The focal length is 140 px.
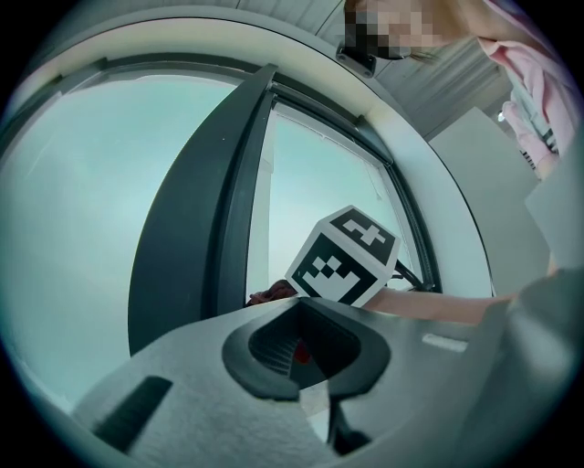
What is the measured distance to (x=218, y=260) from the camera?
0.494 feet

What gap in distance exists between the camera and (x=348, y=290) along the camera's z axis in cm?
9.1

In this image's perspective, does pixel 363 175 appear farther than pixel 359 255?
Yes

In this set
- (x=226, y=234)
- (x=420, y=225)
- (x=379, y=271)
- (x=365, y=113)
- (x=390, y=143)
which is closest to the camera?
(x=379, y=271)

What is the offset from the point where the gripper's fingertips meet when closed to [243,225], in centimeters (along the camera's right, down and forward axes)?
(-8.0, -6.2, 7.3)

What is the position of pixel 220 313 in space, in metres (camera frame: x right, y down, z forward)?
(-0.084, 0.092, 0.131)

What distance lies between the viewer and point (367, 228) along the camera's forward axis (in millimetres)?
112

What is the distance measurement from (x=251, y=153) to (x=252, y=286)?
0.251 m

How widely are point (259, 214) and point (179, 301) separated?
226mm

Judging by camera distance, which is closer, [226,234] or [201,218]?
[201,218]

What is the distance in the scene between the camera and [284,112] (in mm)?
502

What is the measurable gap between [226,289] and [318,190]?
1.211 ft

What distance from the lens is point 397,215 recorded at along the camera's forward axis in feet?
2.201

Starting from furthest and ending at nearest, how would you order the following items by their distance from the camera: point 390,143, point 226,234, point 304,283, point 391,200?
point 390,143
point 391,200
point 226,234
point 304,283

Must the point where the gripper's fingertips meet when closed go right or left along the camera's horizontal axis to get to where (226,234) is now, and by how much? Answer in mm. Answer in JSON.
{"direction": "left", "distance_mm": 97}

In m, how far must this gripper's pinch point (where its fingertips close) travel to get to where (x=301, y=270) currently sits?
0.021

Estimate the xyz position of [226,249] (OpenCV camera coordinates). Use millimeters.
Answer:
(-85, 23, 161)

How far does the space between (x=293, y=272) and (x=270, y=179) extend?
294mm

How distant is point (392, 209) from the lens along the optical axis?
26.85 inches

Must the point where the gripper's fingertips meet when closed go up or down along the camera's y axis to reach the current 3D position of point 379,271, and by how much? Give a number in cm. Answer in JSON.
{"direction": "up", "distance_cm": 2.8}

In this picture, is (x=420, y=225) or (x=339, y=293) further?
(x=420, y=225)

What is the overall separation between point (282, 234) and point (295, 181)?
0.175 meters

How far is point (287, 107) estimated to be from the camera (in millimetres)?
464

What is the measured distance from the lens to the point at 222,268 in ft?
0.494

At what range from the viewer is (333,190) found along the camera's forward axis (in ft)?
1.506

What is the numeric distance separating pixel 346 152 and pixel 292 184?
0.500 metres

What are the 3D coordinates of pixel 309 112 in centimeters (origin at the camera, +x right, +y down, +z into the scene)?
(6.1, -50.7, 48.4)
